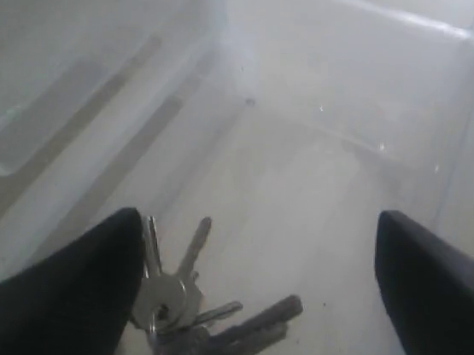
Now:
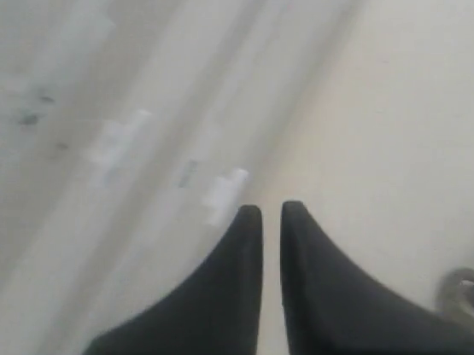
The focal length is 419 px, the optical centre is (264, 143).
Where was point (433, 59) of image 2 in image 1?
[296, 181]
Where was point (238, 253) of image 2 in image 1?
on the gripper
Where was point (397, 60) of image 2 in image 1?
[272, 175]
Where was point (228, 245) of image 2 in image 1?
on the gripper
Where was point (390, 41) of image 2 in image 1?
[271, 160]
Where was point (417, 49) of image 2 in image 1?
[287, 171]
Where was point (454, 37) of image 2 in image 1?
[313, 170]
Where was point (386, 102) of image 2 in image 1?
[257, 206]
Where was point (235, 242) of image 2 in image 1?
on the gripper
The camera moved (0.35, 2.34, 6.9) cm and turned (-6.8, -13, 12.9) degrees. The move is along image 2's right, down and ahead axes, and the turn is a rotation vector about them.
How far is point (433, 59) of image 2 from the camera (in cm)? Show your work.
Same point in image 1: (296, 181)
Lens distortion: small
Without the rotation = (296, 181) rotated by (6.8, 13, -12.9) degrees = (397, 112)
Disparity in y = 112 − 59 = 53 px
Pixels from centre = 112 − 143 = -31 px
Depth = (focal length × move down − pixels from centre × move ahead) ÷ disparity = (419 × 2.34 − (-31) × 6.9) ÷ 53 = (980.46 − (-213.9)) ÷ 53 = 1194.36 ÷ 53 = 22.5 cm
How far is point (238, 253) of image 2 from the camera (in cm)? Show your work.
Same point in image 1: it moves with the camera, so can't triangulate
Depth ≈ 8.9 cm
